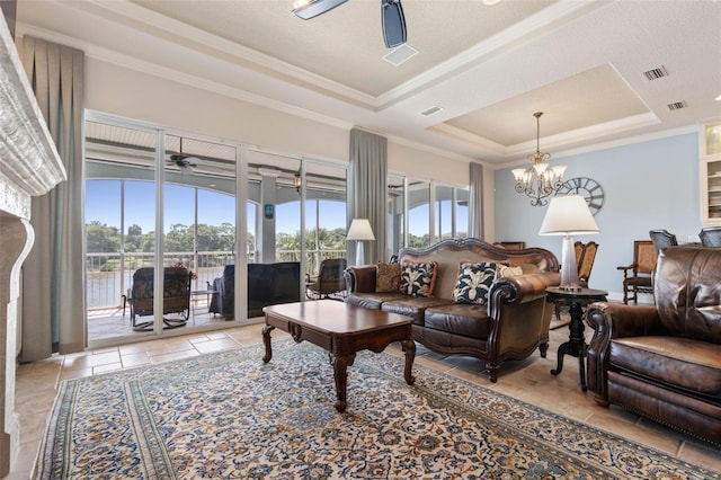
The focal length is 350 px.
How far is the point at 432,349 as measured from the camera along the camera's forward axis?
297 centimetres

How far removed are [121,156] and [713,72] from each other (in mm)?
6334

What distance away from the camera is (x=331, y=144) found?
16.7 feet

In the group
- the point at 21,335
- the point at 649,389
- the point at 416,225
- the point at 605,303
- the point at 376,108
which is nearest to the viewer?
the point at 649,389

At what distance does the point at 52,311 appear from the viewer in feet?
10.2

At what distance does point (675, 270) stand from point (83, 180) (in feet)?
15.9

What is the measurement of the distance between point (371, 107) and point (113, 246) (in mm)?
3494

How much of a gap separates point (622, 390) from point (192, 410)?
2.52 m

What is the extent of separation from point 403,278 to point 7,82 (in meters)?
3.35

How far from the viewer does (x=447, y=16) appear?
304 centimetres

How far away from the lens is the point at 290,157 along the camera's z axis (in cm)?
479

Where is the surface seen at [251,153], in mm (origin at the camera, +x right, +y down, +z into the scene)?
(-1404, -1113, 4457)

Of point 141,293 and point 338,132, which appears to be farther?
point 338,132

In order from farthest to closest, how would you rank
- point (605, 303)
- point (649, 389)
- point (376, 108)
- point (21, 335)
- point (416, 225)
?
point (416, 225) > point (376, 108) > point (21, 335) > point (605, 303) > point (649, 389)

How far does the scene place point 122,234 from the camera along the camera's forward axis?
3643mm

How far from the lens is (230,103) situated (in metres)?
4.15

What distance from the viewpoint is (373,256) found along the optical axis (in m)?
5.42

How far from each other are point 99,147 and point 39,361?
81.1 inches

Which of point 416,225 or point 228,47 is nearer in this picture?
point 228,47

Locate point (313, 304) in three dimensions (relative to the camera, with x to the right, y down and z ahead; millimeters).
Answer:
(-412, 571, 3043)

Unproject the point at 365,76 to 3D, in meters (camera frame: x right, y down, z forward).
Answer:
(0.06, -1.94, 4.09)

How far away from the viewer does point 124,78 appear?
346 centimetres

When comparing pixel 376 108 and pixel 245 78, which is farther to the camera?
pixel 376 108
